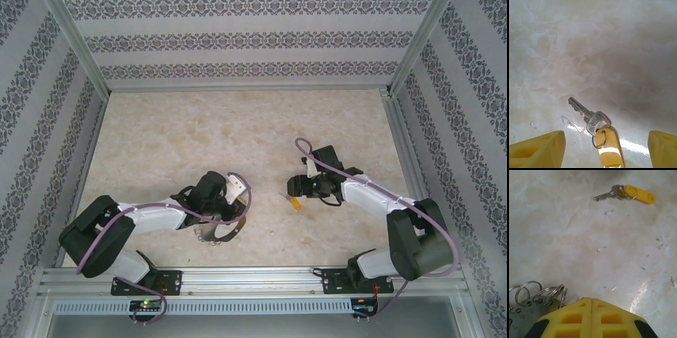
[request] How far are the gripper fingertips from the yellow tag @ column 611, row 152?
1. 2 inches 2. 1 inch
[reply] 1.
[request] How far are the gripper fingertips from the single silver key @ column 585, row 113?
1. 1 inch 2. 2 inches
[reply] 2.
